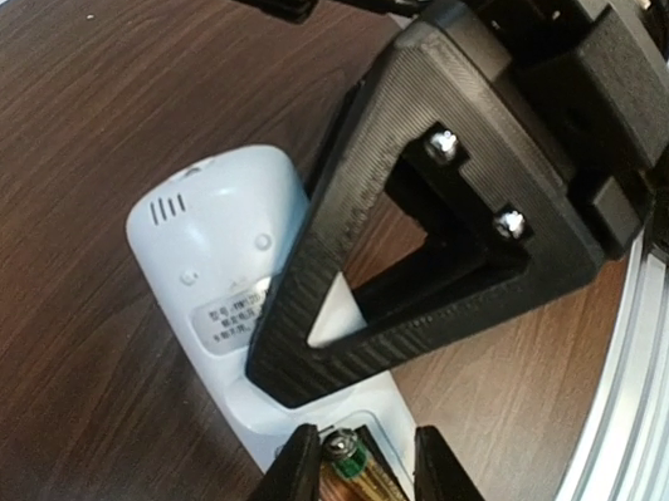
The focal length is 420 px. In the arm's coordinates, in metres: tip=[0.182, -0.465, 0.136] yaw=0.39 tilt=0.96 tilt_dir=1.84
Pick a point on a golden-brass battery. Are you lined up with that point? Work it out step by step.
Golden-brass battery: at (350, 470)
Going straight down, the gripper lands at: (364, 443)
Error right in the image ≈ -0.003 m
Error up in the image ≈ -0.006 m
Image right, in the arm's axes = (cos(yaw), sin(yaw)) = (cos(0.39), sin(0.39)) = (0.925, 0.380)
Image up, in the arm's axes = (-sin(yaw), cos(yaw)) = (-0.380, 0.925)
Move = error right × image right + error up × image up = -0.003 × (0.925, 0.380) + (-0.006) × (-0.380, 0.925) = (0.000, -0.007) m
Goal = tip + move = (0.182, -0.465) + (0.000, -0.007) = (0.182, -0.472) m
Length of the move = √(0.000² + (-0.007)²) = 0.007 m
Lined up (within 0.02 m)? 0.007 < 0.02, so yes
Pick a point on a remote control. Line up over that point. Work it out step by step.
Remote control: at (208, 249)
Going straight down, the gripper lands at: (364, 443)
Error right in the image ≈ -0.038 m
Error up in the image ≈ 0.038 m
Image right, in the arm's axes = (cos(yaw), sin(yaw)) = (cos(0.39), sin(0.39)) = (0.925, 0.380)
Image up, in the arm's axes = (-sin(yaw), cos(yaw)) = (-0.380, 0.925)
Move = error right × image right + error up × image up = -0.038 × (0.925, 0.380) + 0.038 × (-0.380, 0.925) = (-0.050, 0.021) m
Goal = tip + move = (0.182, -0.465) + (-0.050, 0.021) = (0.132, -0.444) m
Length of the move = √((-0.050)² + 0.021²) = 0.054 m
Lined up before moving (within 0.02 m)? 0.054 ≥ 0.02, so no
